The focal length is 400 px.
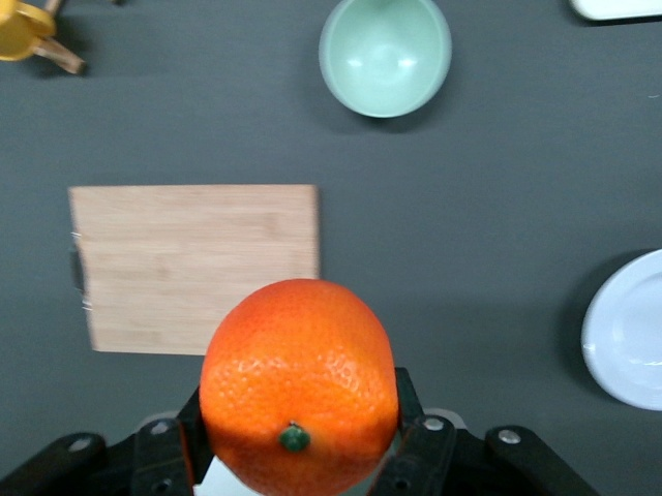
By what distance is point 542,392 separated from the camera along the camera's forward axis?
0.556 meters

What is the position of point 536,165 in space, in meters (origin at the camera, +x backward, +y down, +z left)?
(-0.495, -0.108, -0.251)

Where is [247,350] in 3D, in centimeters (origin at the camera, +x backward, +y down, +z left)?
(-11.3, 2.8, 2.4)

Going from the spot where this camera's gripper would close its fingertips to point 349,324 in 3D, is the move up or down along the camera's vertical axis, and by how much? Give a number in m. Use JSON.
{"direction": "up", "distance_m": 0.040}

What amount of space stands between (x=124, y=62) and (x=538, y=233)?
22.52 inches

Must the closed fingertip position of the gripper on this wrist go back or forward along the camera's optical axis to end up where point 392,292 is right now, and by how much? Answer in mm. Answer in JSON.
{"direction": "forward", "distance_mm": 378}

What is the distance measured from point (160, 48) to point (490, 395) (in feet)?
2.092

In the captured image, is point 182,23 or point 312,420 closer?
point 312,420

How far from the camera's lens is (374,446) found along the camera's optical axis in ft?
0.384

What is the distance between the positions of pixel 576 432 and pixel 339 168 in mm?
498

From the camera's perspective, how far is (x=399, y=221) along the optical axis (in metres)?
0.522

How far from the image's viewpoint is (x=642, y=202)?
49.6 centimetres

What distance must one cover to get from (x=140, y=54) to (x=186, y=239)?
0.240m

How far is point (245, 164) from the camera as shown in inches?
20.54

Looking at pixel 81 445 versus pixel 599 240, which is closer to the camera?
pixel 81 445

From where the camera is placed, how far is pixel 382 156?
19.95 inches

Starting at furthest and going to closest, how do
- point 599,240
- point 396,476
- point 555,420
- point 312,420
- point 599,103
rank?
point 555,420 → point 599,240 → point 599,103 → point 312,420 → point 396,476

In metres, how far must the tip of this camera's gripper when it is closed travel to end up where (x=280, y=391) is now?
0.062

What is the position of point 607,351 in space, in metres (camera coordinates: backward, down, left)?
(-0.516, 0.129, -0.355)

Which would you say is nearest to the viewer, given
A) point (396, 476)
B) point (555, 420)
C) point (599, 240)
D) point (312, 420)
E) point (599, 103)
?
point (396, 476)

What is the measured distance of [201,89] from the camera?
506mm

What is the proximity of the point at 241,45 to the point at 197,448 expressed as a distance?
0.491 m

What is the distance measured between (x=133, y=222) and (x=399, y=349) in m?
0.401

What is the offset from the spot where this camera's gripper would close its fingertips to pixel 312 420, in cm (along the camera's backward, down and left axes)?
(5.5, -1.6, -0.5)

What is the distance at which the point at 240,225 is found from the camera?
1.718 ft

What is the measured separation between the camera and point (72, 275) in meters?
0.572

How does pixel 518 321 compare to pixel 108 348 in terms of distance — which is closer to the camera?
pixel 518 321
